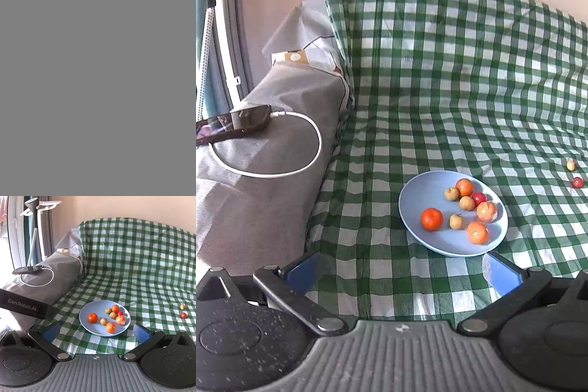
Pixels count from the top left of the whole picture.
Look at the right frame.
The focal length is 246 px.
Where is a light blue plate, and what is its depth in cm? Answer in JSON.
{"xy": [417, 195], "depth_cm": 43.3}
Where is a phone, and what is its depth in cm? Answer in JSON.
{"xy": [225, 127], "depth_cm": 26.7}
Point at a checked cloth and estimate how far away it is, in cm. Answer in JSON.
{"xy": [477, 89], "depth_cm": 66.4}
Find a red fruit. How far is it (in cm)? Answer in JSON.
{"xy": [577, 182], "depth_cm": 51.3}
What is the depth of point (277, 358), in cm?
4.1
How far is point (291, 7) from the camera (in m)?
0.623
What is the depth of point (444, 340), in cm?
5.4
